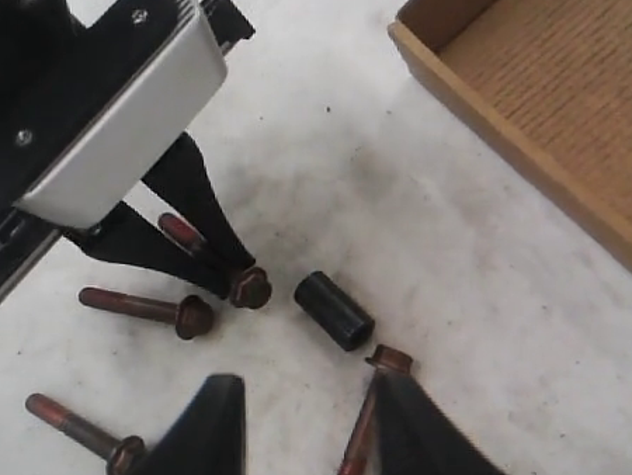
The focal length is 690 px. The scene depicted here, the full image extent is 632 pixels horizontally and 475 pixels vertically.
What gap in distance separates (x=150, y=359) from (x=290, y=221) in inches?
3.59

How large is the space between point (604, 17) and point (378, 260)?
145 mm

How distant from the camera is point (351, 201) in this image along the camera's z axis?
12.36 inches

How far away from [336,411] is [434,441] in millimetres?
198

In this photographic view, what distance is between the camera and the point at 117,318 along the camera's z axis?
1.098ft

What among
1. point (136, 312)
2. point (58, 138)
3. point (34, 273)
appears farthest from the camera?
point (34, 273)

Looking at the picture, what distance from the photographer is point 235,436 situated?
10.0 centimetres

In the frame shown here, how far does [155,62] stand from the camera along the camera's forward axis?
167 mm

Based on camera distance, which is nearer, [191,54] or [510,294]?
[191,54]

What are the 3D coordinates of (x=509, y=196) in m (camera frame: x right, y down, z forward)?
(0.082, -0.018, 0.291)

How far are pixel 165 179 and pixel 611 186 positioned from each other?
0.577ft

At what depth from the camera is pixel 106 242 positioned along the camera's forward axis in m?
0.250

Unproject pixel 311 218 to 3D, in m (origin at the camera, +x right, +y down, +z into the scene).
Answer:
(-0.002, -0.009, 0.318)

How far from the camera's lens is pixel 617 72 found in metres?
0.292

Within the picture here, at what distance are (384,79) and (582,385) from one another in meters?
0.164

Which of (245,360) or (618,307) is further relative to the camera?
(245,360)

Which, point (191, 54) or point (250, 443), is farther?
point (250, 443)

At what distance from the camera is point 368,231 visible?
307 mm

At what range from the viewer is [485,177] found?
0.297m

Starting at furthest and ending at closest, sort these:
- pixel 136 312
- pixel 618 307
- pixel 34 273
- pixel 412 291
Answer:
pixel 34 273
pixel 136 312
pixel 412 291
pixel 618 307

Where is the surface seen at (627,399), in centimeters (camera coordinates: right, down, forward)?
(11.3, 5.9, 25.2)

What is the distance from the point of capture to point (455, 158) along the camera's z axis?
0.998 feet

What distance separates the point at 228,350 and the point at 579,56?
0.201m
